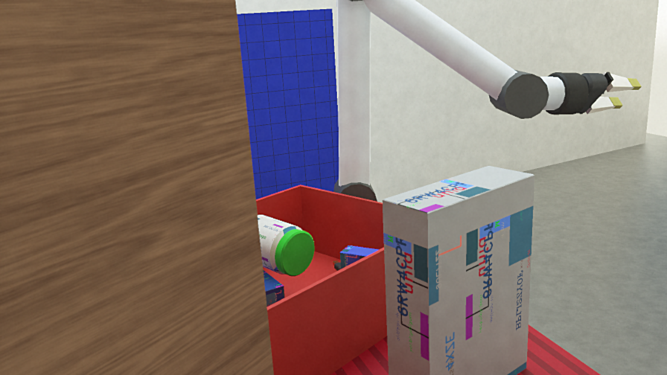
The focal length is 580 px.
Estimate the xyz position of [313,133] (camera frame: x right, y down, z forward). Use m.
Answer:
(-0.045, -0.123, 1.314)

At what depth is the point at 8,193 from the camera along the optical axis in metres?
0.230

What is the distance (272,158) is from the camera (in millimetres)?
1293

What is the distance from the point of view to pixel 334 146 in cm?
134.0

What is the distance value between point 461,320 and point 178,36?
1.305 feet

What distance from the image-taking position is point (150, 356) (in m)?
0.299

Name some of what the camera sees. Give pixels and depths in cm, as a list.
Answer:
- box [459,274]: 54.9 cm
- jar [284,246]: 75.8 cm

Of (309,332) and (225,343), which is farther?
(309,332)

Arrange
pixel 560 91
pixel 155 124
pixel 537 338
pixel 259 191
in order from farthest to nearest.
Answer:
1. pixel 259 191
2. pixel 560 91
3. pixel 537 338
4. pixel 155 124

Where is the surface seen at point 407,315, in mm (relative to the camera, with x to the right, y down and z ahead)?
(71, 124, 556)

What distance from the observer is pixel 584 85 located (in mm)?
917

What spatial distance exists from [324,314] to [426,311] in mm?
153

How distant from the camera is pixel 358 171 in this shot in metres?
0.967

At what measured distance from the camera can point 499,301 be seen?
60.1 centimetres

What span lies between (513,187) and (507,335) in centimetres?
16.7

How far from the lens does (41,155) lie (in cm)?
24.0

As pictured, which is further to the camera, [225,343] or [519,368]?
[519,368]

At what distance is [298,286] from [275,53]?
0.565 m
